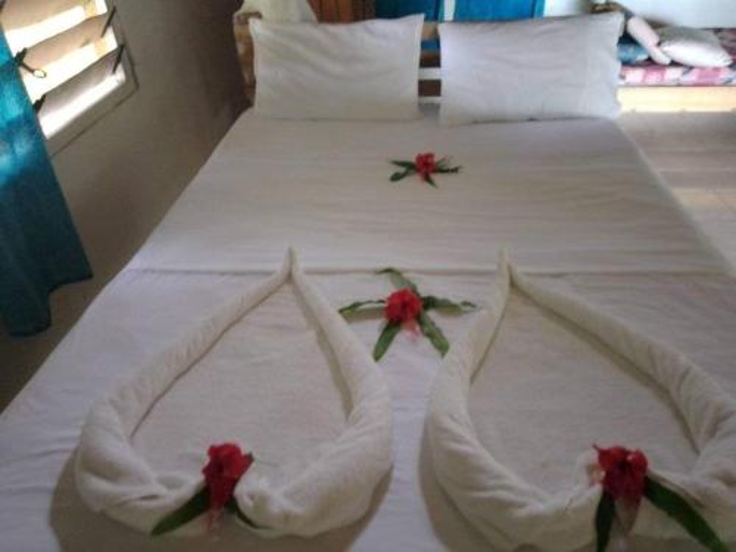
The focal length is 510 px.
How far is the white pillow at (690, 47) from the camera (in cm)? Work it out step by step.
Edges: (659, 47), (730, 56)
Actual span ≈ 32.9 cm
Apparent span = √((730 - 659)² + (56 - 47)²) = 72 px
Distance from the camera = focal length × actual span / apparent span = 510 × 32.9 / 72 = 233.0 cm
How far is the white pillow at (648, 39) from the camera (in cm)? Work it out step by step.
Edges: (628, 18), (669, 63)
Actual span ≈ 28.8 cm
Apparent span = √((669 - 628)² + (63 - 18)²) = 61 px
Distance from the camera = focal length × actual span / apparent span = 510 × 28.8 / 61 = 240.8 cm
